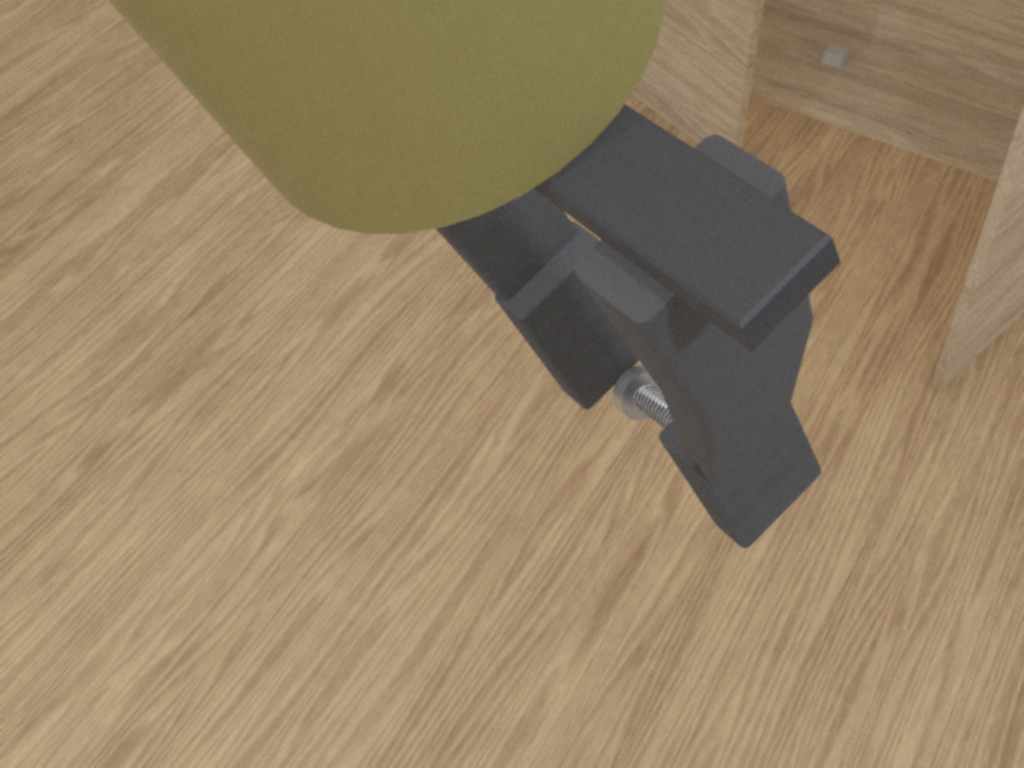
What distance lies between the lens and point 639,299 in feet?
0.513

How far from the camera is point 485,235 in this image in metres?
0.248

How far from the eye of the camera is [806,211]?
1762 millimetres

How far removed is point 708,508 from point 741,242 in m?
0.110

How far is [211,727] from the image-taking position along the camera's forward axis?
4.073ft

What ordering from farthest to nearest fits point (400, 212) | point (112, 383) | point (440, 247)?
point (440, 247) > point (112, 383) > point (400, 212)

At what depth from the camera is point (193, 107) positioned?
6.314 ft

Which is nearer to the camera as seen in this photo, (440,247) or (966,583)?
(966,583)

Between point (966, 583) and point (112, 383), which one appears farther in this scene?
point (112, 383)

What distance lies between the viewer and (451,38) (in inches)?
5.53

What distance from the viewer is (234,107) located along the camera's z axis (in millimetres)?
151

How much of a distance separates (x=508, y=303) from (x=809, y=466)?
6.5 cm

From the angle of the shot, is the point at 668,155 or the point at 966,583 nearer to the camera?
the point at 668,155

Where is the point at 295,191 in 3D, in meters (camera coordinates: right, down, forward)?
(-0.027, -0.024, 0.167)

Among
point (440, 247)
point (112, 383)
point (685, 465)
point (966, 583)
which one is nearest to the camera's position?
point (685, 465)

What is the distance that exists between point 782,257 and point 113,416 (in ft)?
4.755

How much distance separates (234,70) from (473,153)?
0.029m

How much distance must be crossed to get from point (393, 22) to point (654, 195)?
3.7cm

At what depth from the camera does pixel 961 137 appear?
1845 mm

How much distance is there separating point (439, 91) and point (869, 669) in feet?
4.039

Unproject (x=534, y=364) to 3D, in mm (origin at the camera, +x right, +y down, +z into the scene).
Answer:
(26, -23, 1567)

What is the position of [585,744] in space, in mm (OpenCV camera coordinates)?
(68, 333, 1230)

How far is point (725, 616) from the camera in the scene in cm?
132.6
